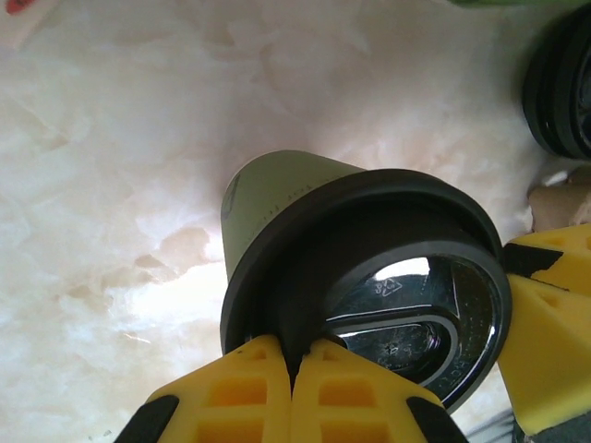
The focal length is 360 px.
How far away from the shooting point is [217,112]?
17.4cm

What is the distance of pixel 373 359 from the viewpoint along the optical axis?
10.2cm

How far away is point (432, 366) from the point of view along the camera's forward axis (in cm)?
10.8

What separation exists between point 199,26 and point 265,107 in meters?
0.046

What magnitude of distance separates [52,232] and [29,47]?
8.0 cm

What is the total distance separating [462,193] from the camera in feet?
0.299

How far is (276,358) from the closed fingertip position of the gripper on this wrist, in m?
0.016

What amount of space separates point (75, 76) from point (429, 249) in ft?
0.512

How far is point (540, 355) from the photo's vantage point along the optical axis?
0.095 m

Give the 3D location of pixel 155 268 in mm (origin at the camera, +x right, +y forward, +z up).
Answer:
(-71, 193, -23)

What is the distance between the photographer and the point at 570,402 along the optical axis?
86 millimetres

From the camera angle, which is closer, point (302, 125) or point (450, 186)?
point (450, 186)

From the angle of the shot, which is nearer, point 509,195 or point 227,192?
point 227,192

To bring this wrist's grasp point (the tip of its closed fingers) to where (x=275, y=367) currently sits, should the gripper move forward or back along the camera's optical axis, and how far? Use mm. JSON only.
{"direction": "back", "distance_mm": 19}

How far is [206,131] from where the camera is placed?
0.176 meters

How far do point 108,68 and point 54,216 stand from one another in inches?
2.85

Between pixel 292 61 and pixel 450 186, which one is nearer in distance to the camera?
pixel 450 186

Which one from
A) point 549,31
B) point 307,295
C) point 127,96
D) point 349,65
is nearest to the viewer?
point 307,295

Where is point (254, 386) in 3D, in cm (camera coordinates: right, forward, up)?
(-0.7, 7.2, -3.2)

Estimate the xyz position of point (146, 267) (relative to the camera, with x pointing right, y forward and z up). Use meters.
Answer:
(-0.076, 0.192, -0.023)

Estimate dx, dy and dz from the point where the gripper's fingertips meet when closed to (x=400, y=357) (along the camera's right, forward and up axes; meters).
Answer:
(0.032, 0.012, -0.005)

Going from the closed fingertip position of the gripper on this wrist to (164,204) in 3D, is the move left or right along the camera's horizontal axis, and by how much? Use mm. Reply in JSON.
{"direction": "left", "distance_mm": 63}

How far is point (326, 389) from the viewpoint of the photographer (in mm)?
71

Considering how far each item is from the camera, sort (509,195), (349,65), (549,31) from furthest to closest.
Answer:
(509,195), (549,31), (349,65)

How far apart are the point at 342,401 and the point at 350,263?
0.028 metres

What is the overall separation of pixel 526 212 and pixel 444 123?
0.110 meters

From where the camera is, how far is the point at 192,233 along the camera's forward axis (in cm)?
19.3
